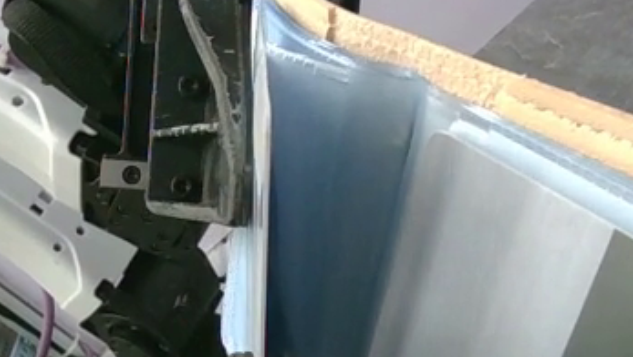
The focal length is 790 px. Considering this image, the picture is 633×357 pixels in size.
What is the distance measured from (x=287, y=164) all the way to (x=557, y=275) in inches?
1.97

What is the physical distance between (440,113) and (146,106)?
0.150 meters

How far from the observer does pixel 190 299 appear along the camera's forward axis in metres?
0.512

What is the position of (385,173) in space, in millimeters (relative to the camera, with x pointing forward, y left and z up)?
(135, -11, 0)

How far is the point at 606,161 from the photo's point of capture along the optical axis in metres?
0.107

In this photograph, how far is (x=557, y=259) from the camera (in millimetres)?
111

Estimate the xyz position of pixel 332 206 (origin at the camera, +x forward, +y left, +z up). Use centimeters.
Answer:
(13.8, -0.3, -0.5)

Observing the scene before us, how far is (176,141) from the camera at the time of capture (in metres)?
0.238

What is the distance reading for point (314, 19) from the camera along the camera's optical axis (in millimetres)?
144

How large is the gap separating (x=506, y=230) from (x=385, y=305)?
3.1 centimetres

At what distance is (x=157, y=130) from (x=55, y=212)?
10.64 inches

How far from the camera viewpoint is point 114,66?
0.325 m

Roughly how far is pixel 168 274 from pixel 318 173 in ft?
1.272

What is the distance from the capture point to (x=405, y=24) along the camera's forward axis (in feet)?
2.621

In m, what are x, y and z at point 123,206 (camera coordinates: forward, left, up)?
(0.380, 0.094, -0.014)

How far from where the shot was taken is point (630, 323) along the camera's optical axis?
0.102 meters

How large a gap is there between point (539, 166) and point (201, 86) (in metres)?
0.143

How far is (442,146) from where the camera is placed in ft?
0.417
